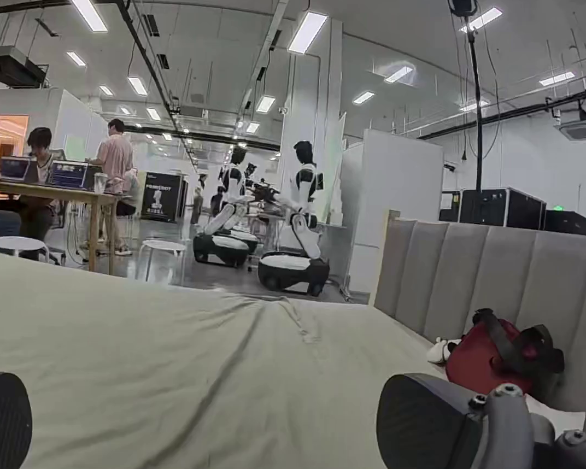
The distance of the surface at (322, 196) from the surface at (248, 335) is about 3047 millimetres.
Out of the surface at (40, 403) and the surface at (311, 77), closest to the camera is the surface at (40, 403).
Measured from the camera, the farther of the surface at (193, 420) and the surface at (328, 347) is the surface at (328, 347).
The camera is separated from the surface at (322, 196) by 3663 millimetres.
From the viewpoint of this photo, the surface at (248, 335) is 728 millimetres away.
